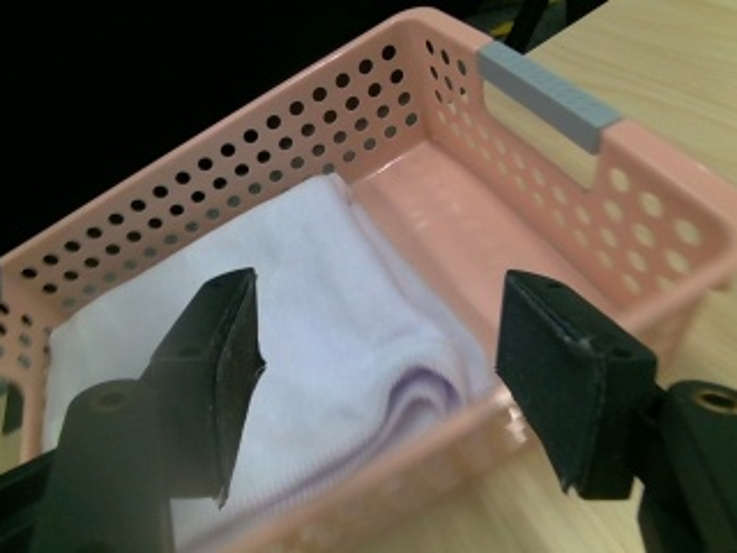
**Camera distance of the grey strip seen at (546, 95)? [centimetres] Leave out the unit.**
20.3

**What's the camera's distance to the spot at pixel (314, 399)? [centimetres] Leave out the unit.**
21.0

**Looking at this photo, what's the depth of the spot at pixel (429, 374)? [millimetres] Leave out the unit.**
199

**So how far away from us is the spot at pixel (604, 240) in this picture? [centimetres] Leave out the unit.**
21.2

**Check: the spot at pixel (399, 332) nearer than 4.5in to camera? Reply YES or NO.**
NO

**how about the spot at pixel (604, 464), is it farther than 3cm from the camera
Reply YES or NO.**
YES

